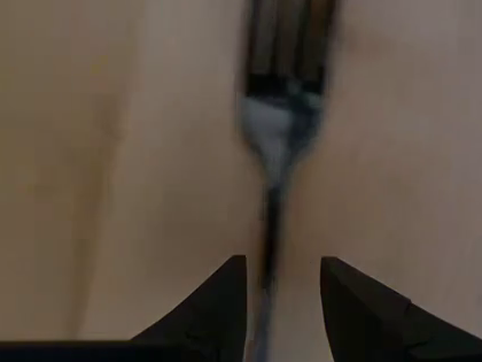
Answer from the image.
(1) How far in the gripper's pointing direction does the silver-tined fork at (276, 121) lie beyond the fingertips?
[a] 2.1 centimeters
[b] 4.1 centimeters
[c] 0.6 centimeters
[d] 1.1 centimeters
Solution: a
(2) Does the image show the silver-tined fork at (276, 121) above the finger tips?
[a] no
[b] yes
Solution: b
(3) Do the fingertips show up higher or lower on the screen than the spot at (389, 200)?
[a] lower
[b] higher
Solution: a
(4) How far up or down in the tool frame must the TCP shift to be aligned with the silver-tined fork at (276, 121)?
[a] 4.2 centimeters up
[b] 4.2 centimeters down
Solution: a
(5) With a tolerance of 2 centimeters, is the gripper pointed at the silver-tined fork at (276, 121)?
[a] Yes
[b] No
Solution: b
